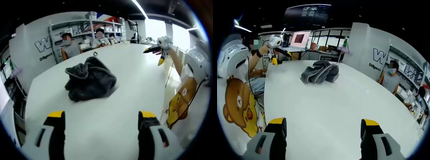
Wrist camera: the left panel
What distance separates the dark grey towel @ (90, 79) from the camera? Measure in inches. 11.9 in.
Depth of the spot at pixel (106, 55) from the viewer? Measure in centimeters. 79.1 cm.
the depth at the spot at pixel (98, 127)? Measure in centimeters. 17.2 cm.
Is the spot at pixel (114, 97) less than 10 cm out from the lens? No.
